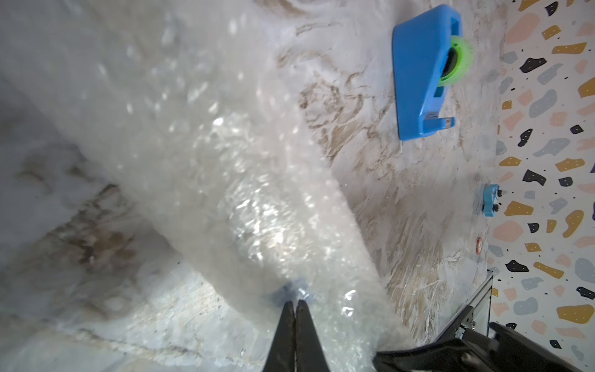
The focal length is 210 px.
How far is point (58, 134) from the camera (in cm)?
8.9
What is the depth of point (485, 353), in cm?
14.0
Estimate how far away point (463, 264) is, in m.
0.441
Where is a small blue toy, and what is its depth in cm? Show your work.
Position in the image: (492, 192)
Edges: (491, 216), (493, 184)
Span in the image = √((493 - 491)² + (216 - 184)²) = 32 px
Physical span ≈ 7.2 cm
Depth = focal length · physical span / span in the image = 210 · 7.2 / 32 = 47.2 cm
